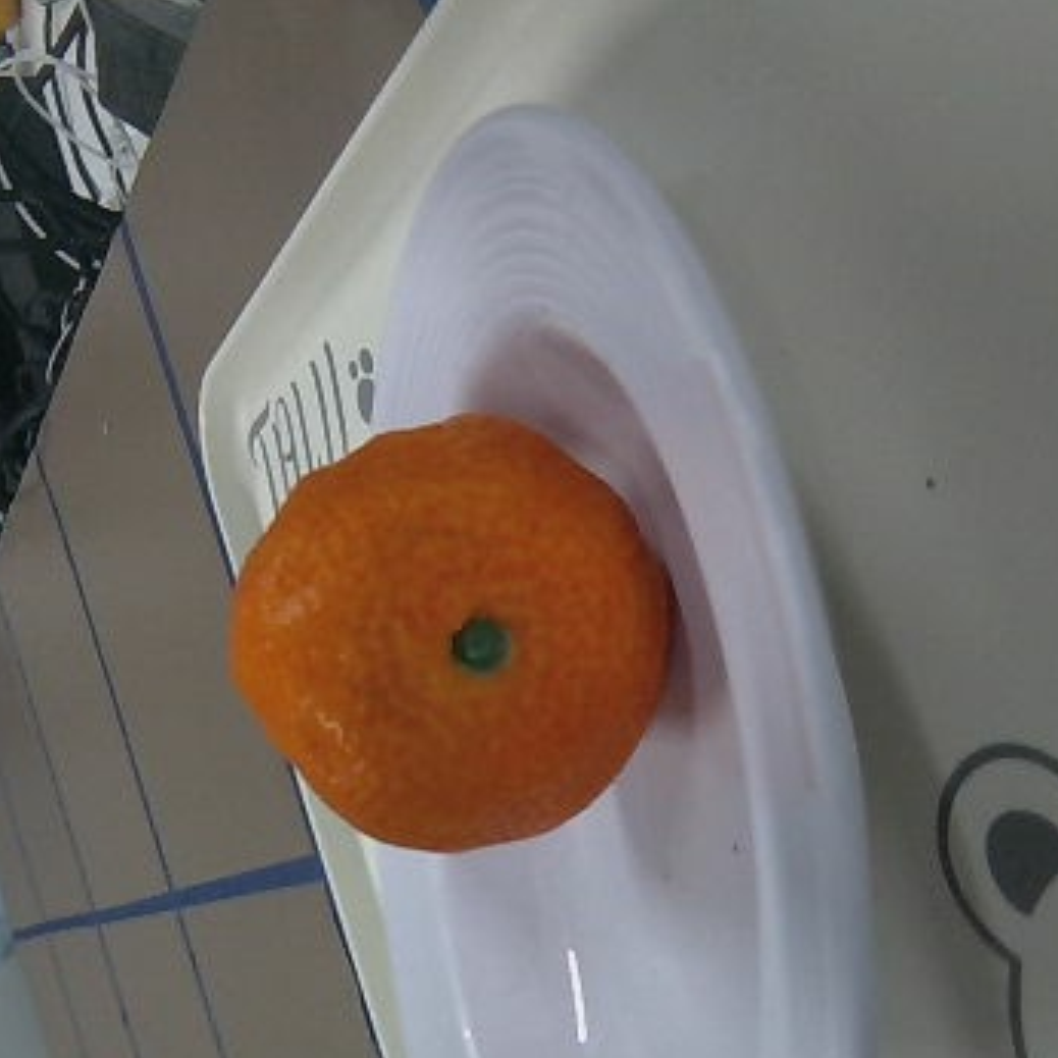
Q: distance from the white round plate near (x=637, y=986) to the orange near (x=454, y=603)?
A: 10.5 centimeters.
Q: What does the orange measure across?
A: 6.7 centimeters.
Q: What's the camera's distance to the white round plate?
A: 27.9 centimeters.
